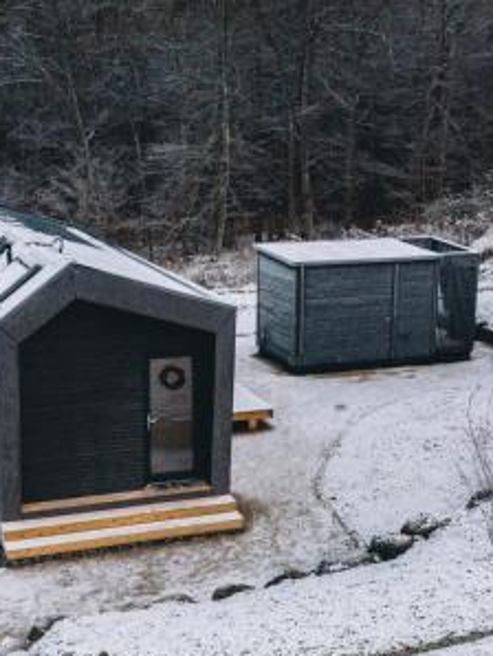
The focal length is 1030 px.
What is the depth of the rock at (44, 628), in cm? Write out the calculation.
Endpoints: (27, 641), (60, 614)
Physical span ≈ 40.2 cm
Span in pixels = √((60 - 27)² + (641 - 614)²) = 43 px
Depth = focal length · physical span / span in pixels = 1030 · 40.2 / 43 = 962.9 cm
